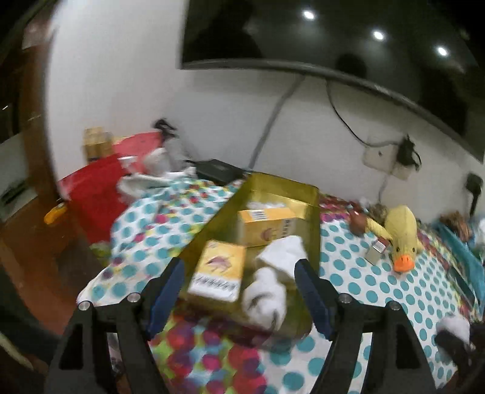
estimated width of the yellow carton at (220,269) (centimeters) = 5.4
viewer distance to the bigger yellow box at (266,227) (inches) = 10.7
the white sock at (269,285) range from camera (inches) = 7.0
